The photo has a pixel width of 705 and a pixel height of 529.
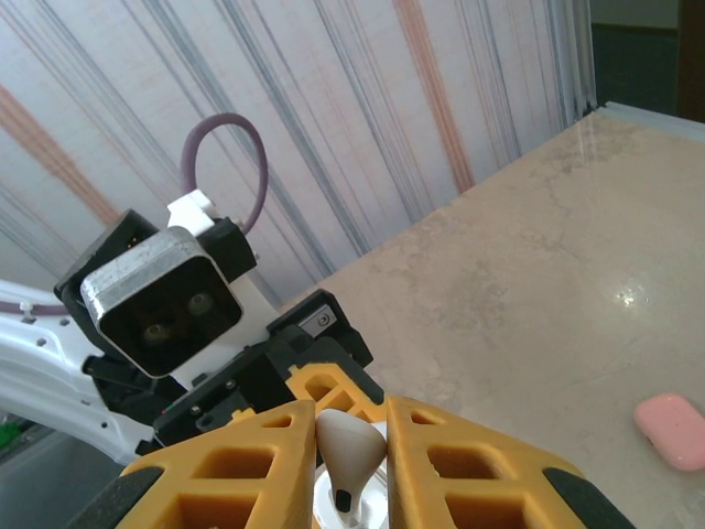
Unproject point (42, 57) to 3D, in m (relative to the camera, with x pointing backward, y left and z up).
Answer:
(-0.517, 0.370, 0.245)

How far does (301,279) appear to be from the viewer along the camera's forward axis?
79.0cm

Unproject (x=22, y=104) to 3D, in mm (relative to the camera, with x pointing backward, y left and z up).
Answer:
(-533, 405, 195)

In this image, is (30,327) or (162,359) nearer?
(162,359)

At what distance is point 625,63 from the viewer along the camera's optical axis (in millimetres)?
2381

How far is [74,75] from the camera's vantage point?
53.5cm

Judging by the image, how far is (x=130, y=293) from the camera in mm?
137

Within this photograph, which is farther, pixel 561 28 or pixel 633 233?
pixel 561 28

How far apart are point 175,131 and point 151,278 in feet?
1.744

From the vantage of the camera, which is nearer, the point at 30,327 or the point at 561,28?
the point at 30,327

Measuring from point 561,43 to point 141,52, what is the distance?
25.45 inches

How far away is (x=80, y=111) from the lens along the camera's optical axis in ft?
1.824

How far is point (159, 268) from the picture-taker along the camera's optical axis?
0.468ft

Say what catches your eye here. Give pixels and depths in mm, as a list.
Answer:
- pink case (673, 429): 352 mm

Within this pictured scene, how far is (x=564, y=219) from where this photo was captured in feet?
1.943

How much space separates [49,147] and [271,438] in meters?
0.648

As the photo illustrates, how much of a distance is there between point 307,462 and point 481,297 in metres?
0.516

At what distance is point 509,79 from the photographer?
730 mm
